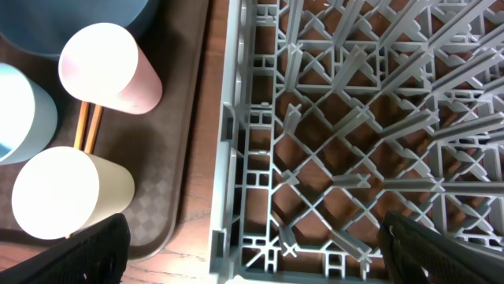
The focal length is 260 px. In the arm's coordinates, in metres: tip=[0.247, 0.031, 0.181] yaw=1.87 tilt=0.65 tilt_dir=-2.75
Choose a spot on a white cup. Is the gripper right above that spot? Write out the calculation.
White cup: at (74, 188)
Going straight down, the gripper lands at: (263, 209)
Offset right in the picture ≈ -0.159 m
Offset up in the picture ≈ 0.020 m
Picture right, in the arm's axes = (cos(yaw), sin(yaw)) = (cos(1.87), sin(1.87)) = (-0.295, 0.956)
Picture up, in the arm's axes = (-sin(yaw), cos(yaw)) = (-0.956, -0.295)
Move = offset right × picture right + offset up × picture up = -0.159 × (-0.295, 0.956) + 0.020 × (-0.956, -0.295) = (0.028, -0.158) m
New position = tip + move = (0.247, 0.031) + (0.028, -0.158) = (0.275, -0.127) m
Distance to move = √(0.028² + (-0.158)²) = 0.160 m
Lined up (within 0.02 m)? 0.160 ≥ 0.02, so no
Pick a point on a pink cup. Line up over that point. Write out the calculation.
Pink cup: at (109, 77)
Going straight down, the gripper lands at: (263, 209)
Offset right in the picture ≈ -0.137 m
Offset up in the picture ≈ 0.119 m
Picture right, in the arm's axes = (cos(yaw), sin(yaw)) = (cos(1.87), sin(1.87)) = (-0.295, 0.956)
Picture up, in the arm's axes = (-sin(yaw), cos(yaw)) = (-0.956, -0.295)
Move = offset right × picture right + offset up × picture up = -0.137 × (-0.295, 0.956) + 0.119 × (-0.956, -0.295) = (-0.073, -0.166) m
New position = tip + move = (0.247, 0.031) + (-0.073, -0.166) = (0.174, -0.135) m
Distance to move = √((-0.073)² + (-0.166)²) = 0.181 m
Already lined up (within 0.02 m)? 0.181 ≥ 0.02, so no
